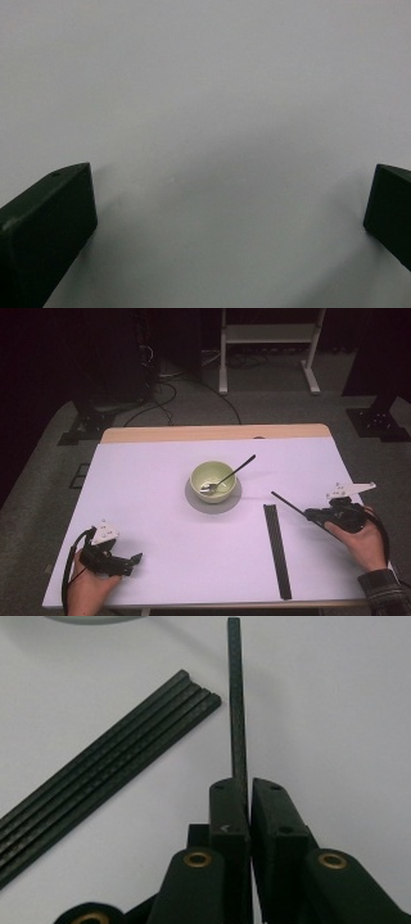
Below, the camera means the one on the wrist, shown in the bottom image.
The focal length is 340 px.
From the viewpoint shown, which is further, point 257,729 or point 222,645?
point 222,645

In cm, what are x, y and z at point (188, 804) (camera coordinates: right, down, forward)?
(-0.8, 1.6, 15.7)

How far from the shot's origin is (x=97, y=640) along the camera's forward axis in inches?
8.77

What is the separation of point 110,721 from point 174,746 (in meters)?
0.041

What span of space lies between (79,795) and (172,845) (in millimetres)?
53

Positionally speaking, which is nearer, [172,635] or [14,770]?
[14,770]

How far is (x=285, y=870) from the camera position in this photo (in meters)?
0.073

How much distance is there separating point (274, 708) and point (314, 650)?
0.051 m

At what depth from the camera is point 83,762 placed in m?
0.170

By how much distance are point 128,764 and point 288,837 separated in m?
0.112

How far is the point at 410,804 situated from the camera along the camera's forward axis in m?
0.147

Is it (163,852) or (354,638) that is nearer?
(163,852)

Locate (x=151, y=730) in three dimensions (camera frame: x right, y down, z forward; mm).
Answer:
(-28, -20, 176)

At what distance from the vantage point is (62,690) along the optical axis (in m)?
0.202

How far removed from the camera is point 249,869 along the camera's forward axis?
0.080 m

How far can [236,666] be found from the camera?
14.0 centimetres

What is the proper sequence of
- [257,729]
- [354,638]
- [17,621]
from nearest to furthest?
[257,729]
[354,638]
[17,621]

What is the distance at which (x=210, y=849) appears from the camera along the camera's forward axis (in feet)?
0.242

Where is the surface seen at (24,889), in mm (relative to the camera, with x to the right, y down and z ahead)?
(-79, 52, 145)

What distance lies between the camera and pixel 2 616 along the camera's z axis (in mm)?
246

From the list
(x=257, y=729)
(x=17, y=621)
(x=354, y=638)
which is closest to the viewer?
(x=257, y=729)

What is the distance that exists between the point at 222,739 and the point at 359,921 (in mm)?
130

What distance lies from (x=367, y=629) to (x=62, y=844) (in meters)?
0.211
